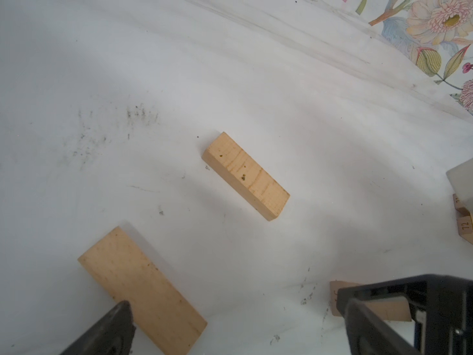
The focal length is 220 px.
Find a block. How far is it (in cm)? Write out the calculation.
Location: (114, 261)
Edge pixels: (97, 242), (192, 345)
Size in the image = sqrt((192 - 97)^2 + (345 - 242)^2) = 140 px
Real size: about 7.4 cm
Depth = focal length * real size / size in the image = 220 * 7.4 / 140 = 11.6 cm
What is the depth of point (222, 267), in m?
0.16
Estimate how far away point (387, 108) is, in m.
0.34
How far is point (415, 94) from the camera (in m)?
0.40
